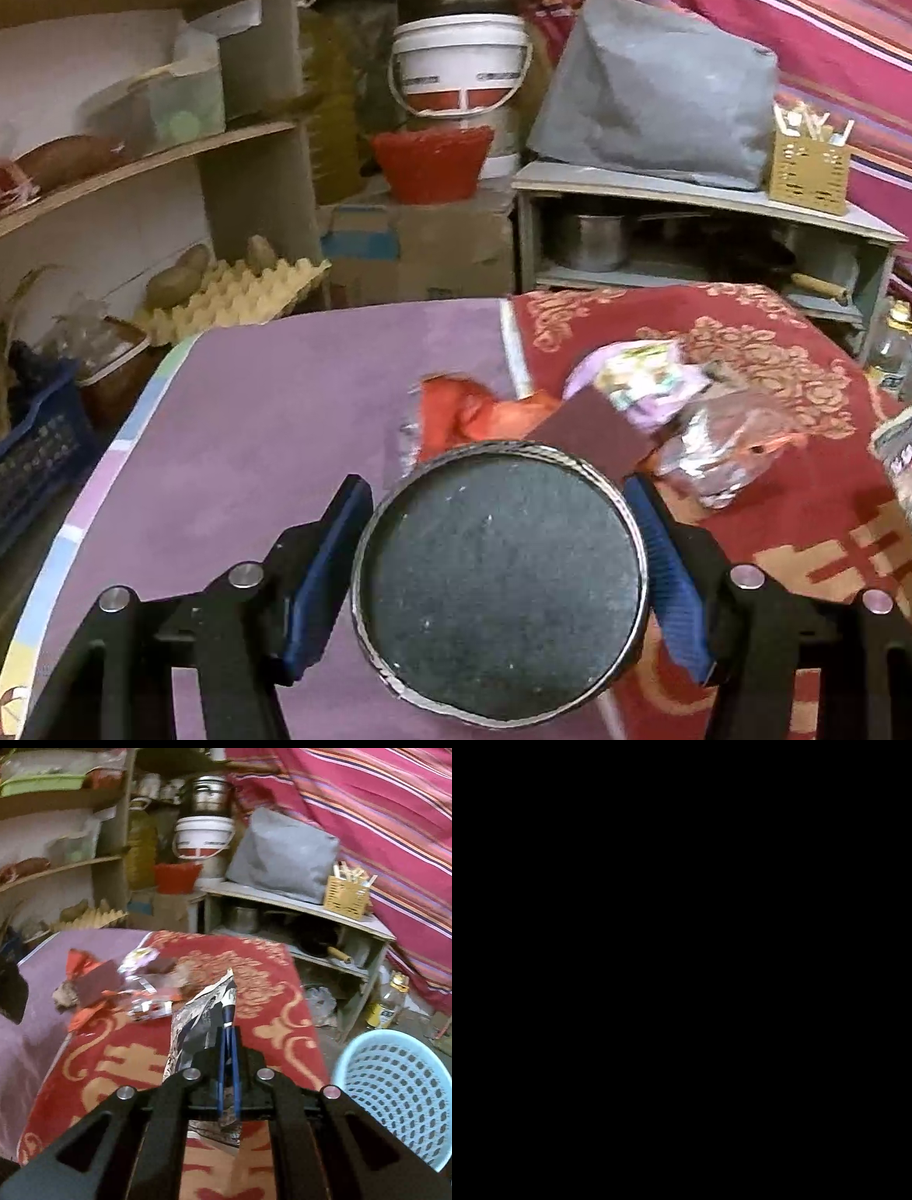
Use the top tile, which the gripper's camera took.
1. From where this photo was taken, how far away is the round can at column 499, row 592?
Close to 0.085m.
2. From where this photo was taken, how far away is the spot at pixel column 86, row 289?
Close to 0.599m.
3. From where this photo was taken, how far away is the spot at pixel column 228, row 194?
Close to 0.816m.
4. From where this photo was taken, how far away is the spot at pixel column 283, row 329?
Close to 0.488m.
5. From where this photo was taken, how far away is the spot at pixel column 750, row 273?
Close to 0.791m.
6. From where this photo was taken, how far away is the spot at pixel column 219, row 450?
Close to 0.342m.
